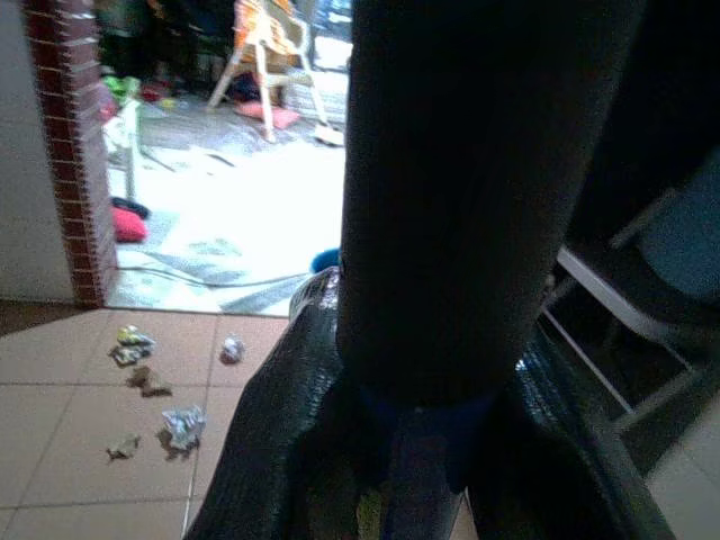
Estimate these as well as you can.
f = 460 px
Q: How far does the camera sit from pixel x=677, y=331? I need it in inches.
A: 35
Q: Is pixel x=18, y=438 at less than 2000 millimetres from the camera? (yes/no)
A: yes
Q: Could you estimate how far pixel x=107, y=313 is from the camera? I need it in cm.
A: 121
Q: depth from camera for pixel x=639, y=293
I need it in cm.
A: 97
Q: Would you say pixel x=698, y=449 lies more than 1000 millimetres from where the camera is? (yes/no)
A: no
